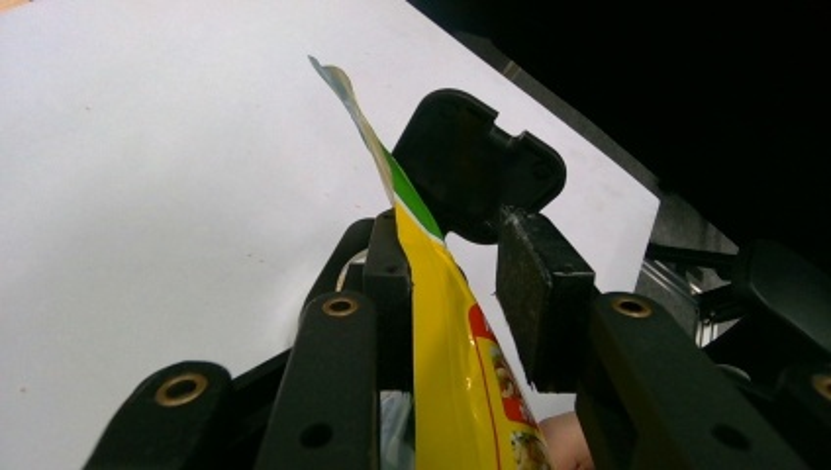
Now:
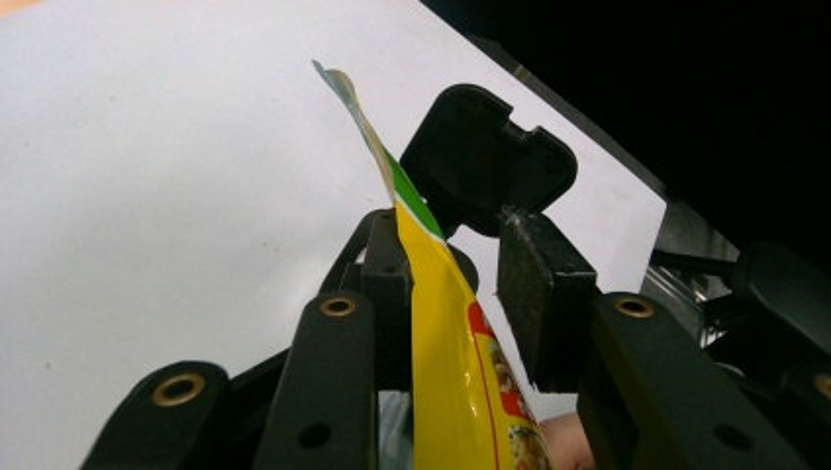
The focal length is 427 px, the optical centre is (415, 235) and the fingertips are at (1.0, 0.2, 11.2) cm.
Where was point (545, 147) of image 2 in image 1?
[533, 153]
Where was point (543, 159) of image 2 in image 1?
[531, 165]
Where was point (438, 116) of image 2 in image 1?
[421, 122]
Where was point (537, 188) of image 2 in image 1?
[528, 193]
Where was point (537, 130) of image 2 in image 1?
[524, 135]
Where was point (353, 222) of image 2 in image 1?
[340, 229]
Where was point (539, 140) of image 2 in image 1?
[526, 145]
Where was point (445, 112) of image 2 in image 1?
[429, 118]
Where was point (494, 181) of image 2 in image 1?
[481, 186]
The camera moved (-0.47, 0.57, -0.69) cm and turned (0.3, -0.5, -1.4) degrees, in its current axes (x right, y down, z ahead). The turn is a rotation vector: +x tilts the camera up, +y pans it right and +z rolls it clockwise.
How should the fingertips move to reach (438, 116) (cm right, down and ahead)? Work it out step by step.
In image 1: (421, 122)
Lens distortion: small, but the point shifts too little to triangulate reliably
Estimated depth ≈ 19.4 cm
Right of the camera = (x − centre x) × depth ÷ focal length = (438 − 415) × 19.4 ÷ 427 = 1.0 cm
Down from the camera = (y − centre y) × depth ÷ focal length = (116 − 235) × 19.4 ÷ 427 = -5.4 cm
Offset = (right, down, depth) − fingertips = (1.0, -5.4, 19.4) − (1.0, 0.2, 11.2) = (0.0, -5.6, 8.2) cm
Between the fingers? no
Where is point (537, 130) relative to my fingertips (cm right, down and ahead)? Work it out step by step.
In image 1: (524, 135)
Lens distortion: small
With the camera's turn undone = (524, 135) rotated by (-0.3, 0.5, 1.4) degrees = (530, 140)
Parallax in y = 140 − 130 = 10 px
Pixels from centre = 140 − 235 = -95 px
Depth = (focal length × move down − pixels from centre × move ahead) ÷ parallax = (427 × 0.57 − (-95) × (-0.69)) ÷ 10 = (243.39 − 65.55) ÷ 10 = 177.84 ÷ 10 = 17.8 cm
Right of the camera = (x − centre x) × depth ÷ focal length = (537 − 415) × 17.8 ÷ 427 = 5.1 cm
Down from the camera = (y − centre y) × depth ÷ focal length = (130 − 235) × 17.8 ÷ 427 = -4.4 cm
Offset = (right, down, depth) − fingertips = (5.1, -4.4, 17.8) − (1.0, 0.2, 11.2) = (4.1, -4.6, 6.6) cm
Between the fingers? no
